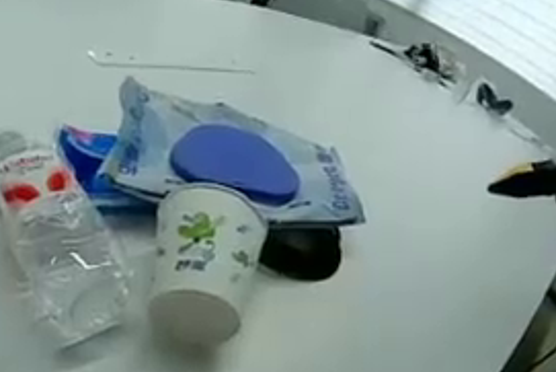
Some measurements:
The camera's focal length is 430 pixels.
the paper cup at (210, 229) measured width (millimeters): 57
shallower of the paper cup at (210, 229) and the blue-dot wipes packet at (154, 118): paper cup
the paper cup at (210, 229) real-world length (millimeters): 99
